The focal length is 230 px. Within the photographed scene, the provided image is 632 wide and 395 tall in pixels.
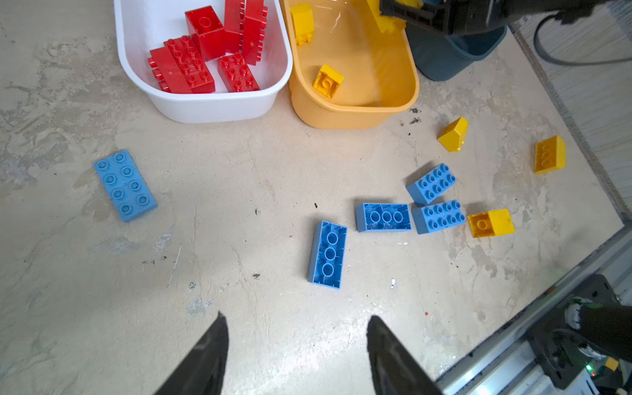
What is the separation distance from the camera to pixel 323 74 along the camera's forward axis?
0.31 metres

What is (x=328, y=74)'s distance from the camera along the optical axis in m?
0.30

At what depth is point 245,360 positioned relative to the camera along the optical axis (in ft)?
0.74

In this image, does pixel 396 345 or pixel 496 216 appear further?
pixel 496 216

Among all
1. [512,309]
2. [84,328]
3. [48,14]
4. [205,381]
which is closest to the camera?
[205,381]

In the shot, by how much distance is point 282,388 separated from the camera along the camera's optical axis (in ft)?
0.76

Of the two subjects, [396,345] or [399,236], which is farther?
[399,236]

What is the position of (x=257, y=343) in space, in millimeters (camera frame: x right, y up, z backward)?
(-60, -137, -234)

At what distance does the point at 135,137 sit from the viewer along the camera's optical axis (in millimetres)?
238

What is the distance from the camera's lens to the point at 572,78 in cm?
53.4

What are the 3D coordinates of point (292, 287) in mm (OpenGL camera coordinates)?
(-28, -92, -257)

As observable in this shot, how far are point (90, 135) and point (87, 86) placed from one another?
0.185 feet

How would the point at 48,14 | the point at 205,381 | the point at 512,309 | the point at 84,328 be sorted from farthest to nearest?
the point at 512,309 → the point at 48,14 → the point at 84,328 → the point at 205,381

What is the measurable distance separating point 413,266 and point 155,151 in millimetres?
336

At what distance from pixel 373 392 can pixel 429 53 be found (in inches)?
17.19

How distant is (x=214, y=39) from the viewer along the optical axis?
25.8 cm

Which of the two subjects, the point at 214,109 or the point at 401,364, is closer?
the point at 401,364

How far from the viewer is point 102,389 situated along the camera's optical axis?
18.6 centimetres

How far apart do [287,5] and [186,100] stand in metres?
0.17

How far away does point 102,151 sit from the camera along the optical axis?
0.23 metres

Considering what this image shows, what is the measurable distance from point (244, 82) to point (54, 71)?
20.2 cm

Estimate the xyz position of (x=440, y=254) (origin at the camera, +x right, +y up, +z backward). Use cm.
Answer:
(16.7, -7.1, -33.3)

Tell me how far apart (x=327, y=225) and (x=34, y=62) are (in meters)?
0.36
